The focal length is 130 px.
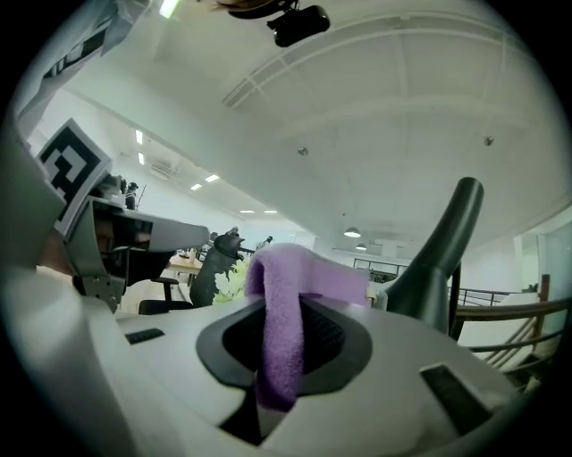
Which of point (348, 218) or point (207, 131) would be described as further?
point (348, 218)

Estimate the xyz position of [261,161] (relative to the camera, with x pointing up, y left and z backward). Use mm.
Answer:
(1417, 552, -2761)

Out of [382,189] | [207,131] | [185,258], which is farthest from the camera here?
[382,189]

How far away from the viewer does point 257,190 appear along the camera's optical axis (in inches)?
115.15

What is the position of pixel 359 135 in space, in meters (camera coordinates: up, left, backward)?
(1.768, -1.420, -2.153)

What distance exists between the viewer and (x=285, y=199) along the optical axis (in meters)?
3.589

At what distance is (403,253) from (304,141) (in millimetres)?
6611

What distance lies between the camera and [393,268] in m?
5.649

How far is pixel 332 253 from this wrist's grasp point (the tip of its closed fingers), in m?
7.420

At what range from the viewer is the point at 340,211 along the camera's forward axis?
5.107m

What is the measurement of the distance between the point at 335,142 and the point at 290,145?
3.367 feet

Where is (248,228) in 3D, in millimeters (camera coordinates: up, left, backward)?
(-172, 2118, -7411)

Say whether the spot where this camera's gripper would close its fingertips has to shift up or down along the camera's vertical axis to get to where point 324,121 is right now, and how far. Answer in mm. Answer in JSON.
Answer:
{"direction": "up", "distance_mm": 2012}

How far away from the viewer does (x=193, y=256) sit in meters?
1.268

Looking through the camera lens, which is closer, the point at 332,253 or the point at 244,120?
the point at 244,120

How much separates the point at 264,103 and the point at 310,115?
35.20 inches

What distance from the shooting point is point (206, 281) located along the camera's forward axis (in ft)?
3.223

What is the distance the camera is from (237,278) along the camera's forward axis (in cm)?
29.3

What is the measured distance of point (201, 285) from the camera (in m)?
0.976

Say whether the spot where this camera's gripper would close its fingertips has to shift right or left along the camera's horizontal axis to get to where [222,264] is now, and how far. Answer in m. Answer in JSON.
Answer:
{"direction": "left", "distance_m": 0.511}

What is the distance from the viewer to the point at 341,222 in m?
5.909

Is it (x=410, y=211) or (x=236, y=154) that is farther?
(x=410, y=211)

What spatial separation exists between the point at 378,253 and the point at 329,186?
14.753 feet

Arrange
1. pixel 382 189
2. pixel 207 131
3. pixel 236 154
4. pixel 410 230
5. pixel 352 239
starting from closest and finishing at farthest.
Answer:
pixel 207 131
pixel 236 154
pixel 382 189
pixel 410 230
pixel 352 239

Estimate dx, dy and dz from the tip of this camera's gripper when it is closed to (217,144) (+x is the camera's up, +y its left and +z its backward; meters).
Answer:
(1.497, 1.211, -1.914)

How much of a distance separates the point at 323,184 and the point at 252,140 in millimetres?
2389

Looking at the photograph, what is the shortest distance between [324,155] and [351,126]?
37.96 inches
